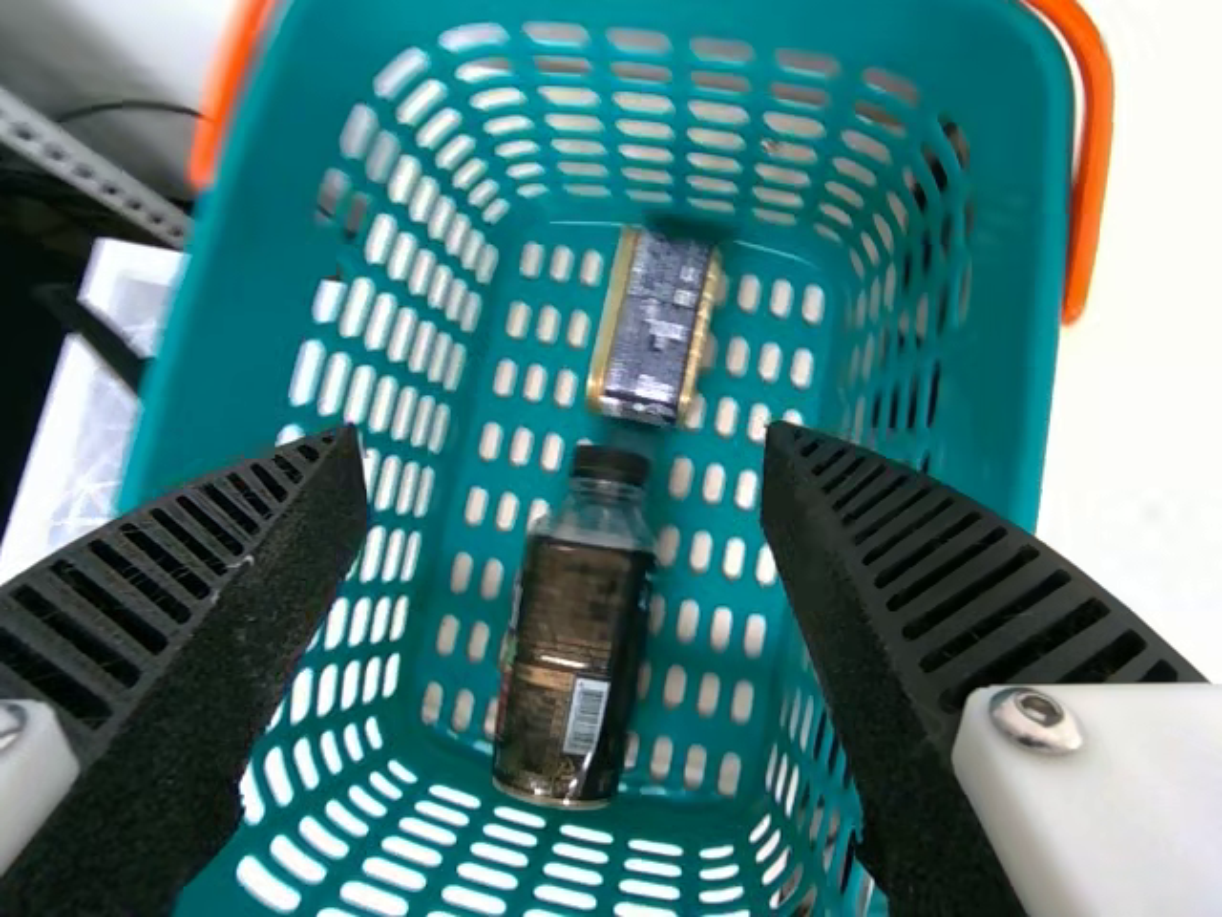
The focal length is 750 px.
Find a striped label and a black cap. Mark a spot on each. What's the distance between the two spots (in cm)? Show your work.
Striped label: pixel (585, 717), depth ≈ 33.0 cm
Black cap: pixel (613, 467), depth ≈ 36.1 cm
Offset in the image plane ≈ 11.1 cm
Depth offset = 36.1 − 33.0 = 3.1 cm
Distance = √(offset in the image plane² + depth offset²) = √(11.1² + 3.1²) = 11.5 cm
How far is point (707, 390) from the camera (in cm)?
41.6
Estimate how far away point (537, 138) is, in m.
0.369
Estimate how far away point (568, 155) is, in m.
0.382
